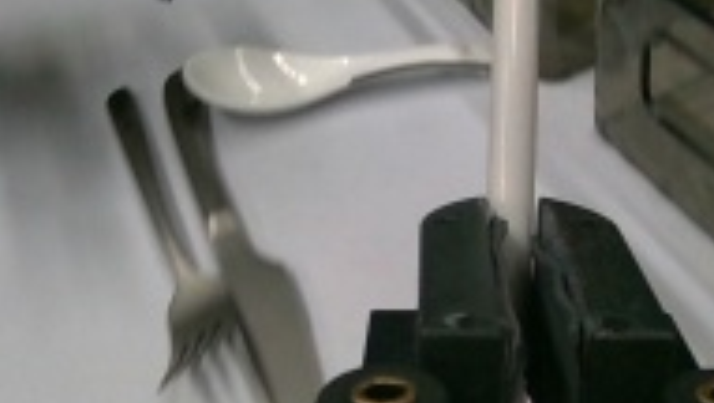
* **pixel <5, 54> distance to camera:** 0.421m.
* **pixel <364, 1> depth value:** 0.396m.
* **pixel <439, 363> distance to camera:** 0.073m.
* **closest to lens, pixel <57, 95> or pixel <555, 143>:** Pixel <555, 143>.
